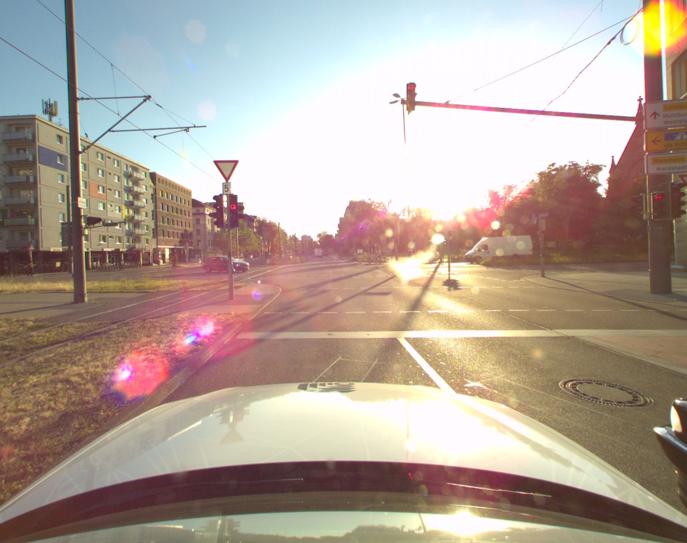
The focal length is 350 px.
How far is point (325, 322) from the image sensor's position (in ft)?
25.2

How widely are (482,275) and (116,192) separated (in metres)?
65.8

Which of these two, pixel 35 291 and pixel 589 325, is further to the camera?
pixel 35 291

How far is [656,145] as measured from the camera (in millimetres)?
11264

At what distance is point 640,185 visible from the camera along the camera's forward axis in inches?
1809

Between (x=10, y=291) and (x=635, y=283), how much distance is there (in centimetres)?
2666

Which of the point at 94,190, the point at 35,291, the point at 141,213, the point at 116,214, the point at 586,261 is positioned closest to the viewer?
the point at 35,291

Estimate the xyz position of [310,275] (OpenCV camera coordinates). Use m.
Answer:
(-2.28, 0.23, 23.45)

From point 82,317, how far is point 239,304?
162 inches

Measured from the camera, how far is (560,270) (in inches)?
971

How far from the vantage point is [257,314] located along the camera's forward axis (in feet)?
28.2

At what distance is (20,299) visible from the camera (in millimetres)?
12473

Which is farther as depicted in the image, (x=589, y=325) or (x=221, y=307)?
(x=221, y=307)

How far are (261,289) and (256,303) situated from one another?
4267 mm

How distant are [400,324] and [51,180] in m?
58.4

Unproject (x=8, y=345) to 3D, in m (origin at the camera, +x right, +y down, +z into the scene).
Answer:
(-6.22, 1.34, 6.10)

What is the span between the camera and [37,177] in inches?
1695

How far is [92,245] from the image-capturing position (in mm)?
53558

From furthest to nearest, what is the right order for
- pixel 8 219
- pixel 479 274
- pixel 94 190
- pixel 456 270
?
pixel 94 190 > pixel 8 219 > pixel 456 270 > pixel 479 274

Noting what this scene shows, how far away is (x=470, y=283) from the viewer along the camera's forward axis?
16.7 metres

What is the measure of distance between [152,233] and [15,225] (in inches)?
1259

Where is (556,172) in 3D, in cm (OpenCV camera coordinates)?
(2772, -1284, 4673)

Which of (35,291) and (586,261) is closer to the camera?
(35,291)
